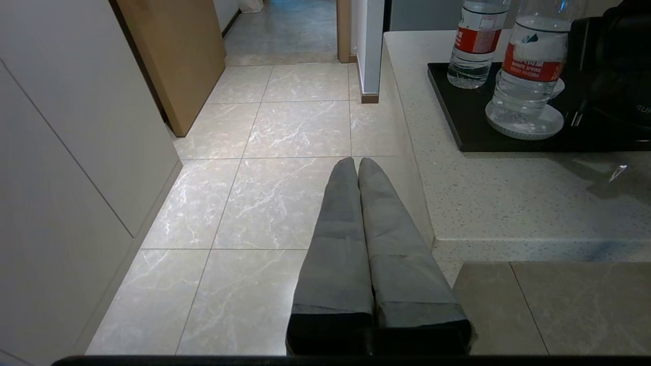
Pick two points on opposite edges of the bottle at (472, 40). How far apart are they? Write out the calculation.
Actual size: about 6.2 cm
Endpoints: (456, 35), (495, 47)
Size in pixels = sqrt((495 - 456)^2 + (47 - 35)^2) = 41 px
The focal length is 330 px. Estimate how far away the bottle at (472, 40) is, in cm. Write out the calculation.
Distance = focal length * actual size / size in pixels = 330 * 6.2 / 41 = 49.9 cm
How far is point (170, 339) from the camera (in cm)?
111.9
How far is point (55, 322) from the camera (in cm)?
97.9
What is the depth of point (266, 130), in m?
2.12
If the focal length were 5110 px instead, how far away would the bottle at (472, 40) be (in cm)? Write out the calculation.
Distance = focal length * actual size / size in pixels = 5110 * 6.2 / 41 = 772.7 cm
